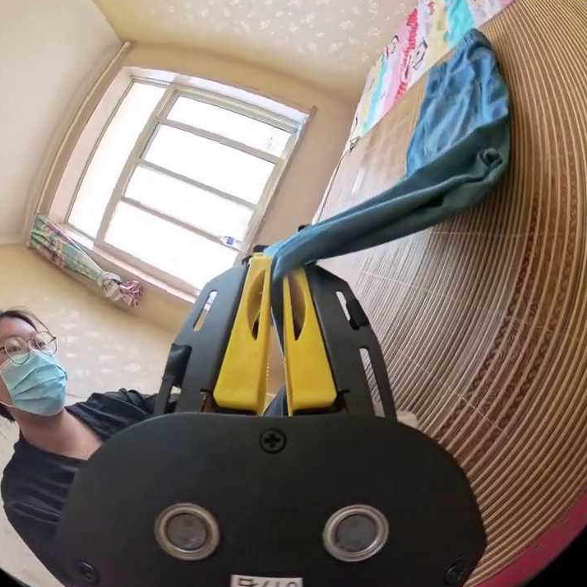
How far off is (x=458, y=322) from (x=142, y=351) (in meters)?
1.69

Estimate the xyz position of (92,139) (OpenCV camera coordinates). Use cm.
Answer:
(-199.7, -149.3, 138.6)

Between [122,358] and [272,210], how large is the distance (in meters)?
1.46

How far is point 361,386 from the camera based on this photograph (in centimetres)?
6.8

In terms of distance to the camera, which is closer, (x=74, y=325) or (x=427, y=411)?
(x=427, y=411)

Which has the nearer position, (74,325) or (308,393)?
(308,393)

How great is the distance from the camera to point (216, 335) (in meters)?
0.08

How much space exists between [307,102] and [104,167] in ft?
6.57

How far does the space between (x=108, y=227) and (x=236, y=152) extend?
137.6cm

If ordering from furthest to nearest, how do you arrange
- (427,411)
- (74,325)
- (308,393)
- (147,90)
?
(147,90)
(74,325)
(427,411)
(308,393)

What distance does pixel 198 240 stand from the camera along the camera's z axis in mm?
1778

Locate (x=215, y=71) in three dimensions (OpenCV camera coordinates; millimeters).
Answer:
(-618, -1870, 1302)

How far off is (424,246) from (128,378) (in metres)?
1.46

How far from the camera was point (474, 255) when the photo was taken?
0.23m

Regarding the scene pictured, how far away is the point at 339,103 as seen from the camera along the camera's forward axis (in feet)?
4.78

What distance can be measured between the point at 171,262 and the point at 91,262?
69.4 cm

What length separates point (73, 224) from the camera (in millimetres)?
1590

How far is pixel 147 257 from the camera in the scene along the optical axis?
68.80 inches

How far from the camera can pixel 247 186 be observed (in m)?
1.74

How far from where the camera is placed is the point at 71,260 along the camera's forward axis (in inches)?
52.38

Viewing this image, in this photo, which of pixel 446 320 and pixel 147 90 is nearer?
pixel 446 320

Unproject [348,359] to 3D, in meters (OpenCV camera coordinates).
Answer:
(0.018, 0.022, 0.074)

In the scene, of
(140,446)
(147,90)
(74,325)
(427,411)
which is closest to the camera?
(140,446)
